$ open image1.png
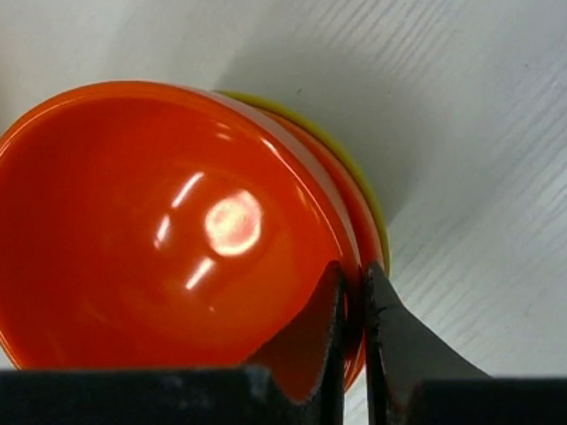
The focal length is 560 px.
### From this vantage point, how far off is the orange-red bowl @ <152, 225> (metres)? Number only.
0.20

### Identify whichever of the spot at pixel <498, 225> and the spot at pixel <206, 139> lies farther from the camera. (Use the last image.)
spot at pixel <498, 225>

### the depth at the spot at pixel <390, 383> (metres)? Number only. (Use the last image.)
0.07

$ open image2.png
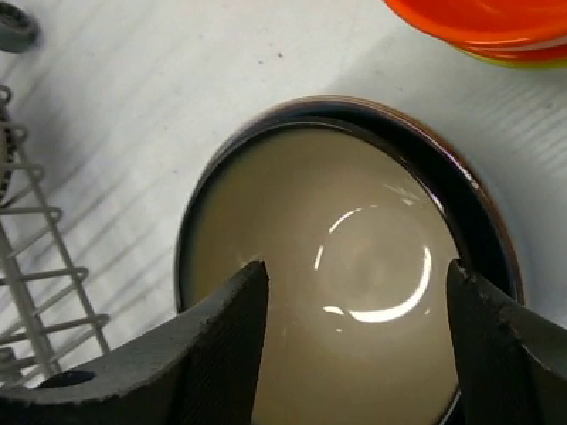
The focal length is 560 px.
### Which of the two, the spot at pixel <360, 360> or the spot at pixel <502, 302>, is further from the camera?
spot at pixel <360, 360>

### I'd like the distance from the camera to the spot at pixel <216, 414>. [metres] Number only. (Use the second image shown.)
0.10

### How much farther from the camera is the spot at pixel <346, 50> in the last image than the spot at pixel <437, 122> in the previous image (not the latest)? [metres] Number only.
0.05

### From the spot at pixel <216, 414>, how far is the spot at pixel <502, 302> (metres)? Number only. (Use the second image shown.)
0.06

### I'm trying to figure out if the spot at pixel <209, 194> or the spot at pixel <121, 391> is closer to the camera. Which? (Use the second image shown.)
spot at pixel <121, 391>

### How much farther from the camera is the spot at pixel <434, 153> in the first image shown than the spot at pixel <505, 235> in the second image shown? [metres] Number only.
0.06

